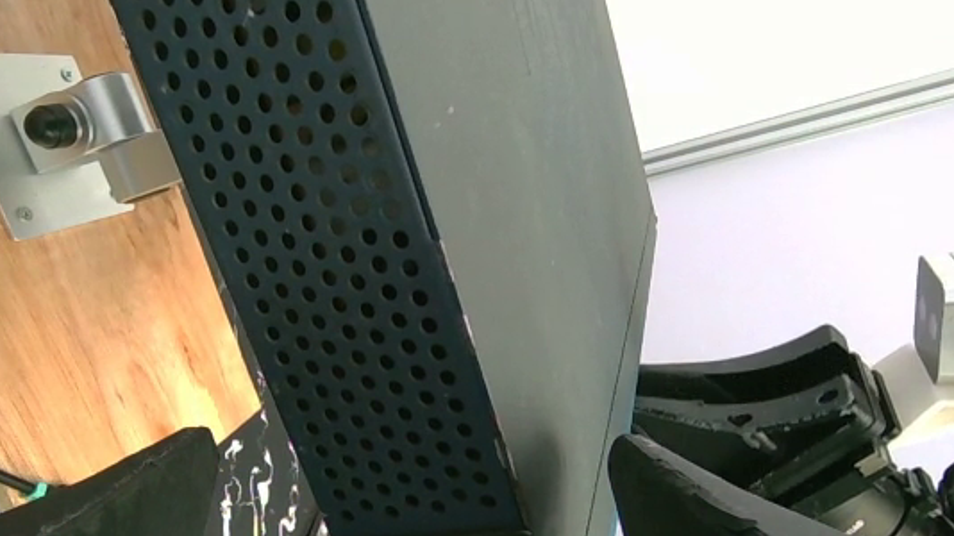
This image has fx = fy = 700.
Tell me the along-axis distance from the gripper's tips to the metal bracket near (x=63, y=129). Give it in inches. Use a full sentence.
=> The fingertips would draw level with the metal bracket near (x=63, y=129) after a forward move of 9.8 inches.
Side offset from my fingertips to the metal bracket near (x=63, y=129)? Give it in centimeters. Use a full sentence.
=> The horizontal offset in the image from the tool tip to the metal bracket near (x=63, y=129) is 19.0 centimeters to the left.
